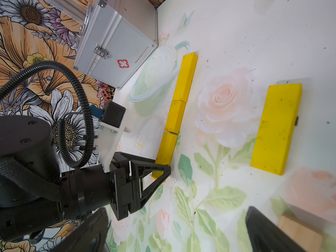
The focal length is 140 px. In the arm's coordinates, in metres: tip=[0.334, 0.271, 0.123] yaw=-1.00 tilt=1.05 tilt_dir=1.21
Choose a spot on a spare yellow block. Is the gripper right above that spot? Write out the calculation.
Spare yellow block: pixel (275, 128)
Spot straight below the gripper: (245, 197)
Error right in the image ≈ 0.046 m
Error up in the image ≈ 0.070 m
Image right, in the arm's axes = (cos(yaw), sin(yaw)) = (cos(-1.00), sin(-1.00)) = (0.540, -0.841)
Image up, in the arm's axes = (-sin(yaw), cos(yaw)) = (0.841, 0.540)
Move = error right × image right + error up × image up = 0.046 × (0.540, -0.841) + 0.070 × (0.841, 0.540) = (0.084, -0.001) m
Goal = tip + move = (0.334, 0.271) + (0.084, -0.001) = (0.418, 0.270) m
Length of the move = √(0.084² + (-0.001)²) = 0.084 m
Lined up (within 0.02 m)? 0.084 ≥ 0.02, so no
